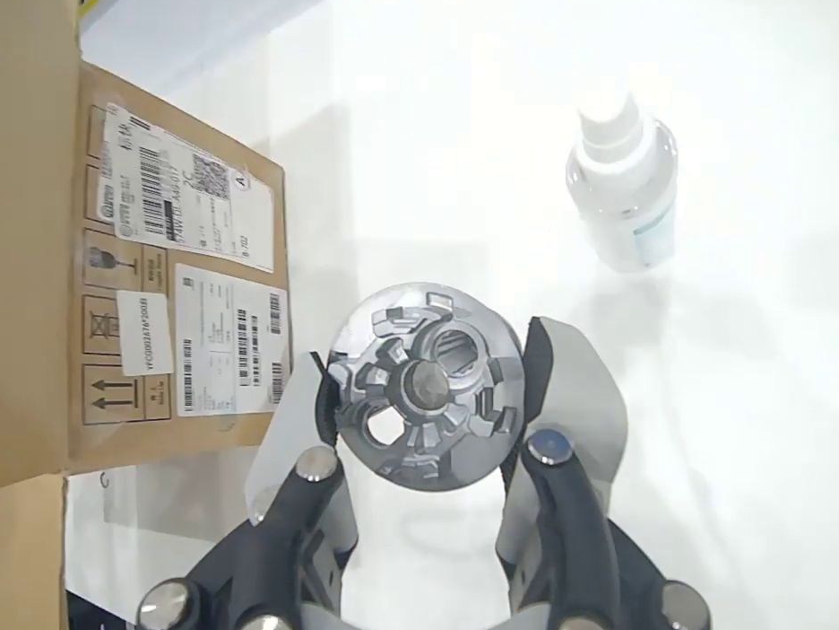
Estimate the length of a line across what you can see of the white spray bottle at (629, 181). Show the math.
True size: about 4.1 cm
Endpoints: (566, 178), (676, 184)
Size in pixels = sqrt((676 - 566)^2 + (184 - 178)^2) = 110 px
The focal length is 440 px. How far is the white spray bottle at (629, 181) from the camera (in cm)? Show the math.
Distance from the camera = focal length * true size / size in pixels = 440 * 4.1 / 110 = 16.4 cm
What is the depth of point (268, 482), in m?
0.09
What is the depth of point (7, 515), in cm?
23.1
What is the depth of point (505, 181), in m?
0.28
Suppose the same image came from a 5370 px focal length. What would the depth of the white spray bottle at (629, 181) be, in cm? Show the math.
Distance from the camera = focal length * true size / size in pixels = 5370 * 4.1 / 110 = 200.2 cm
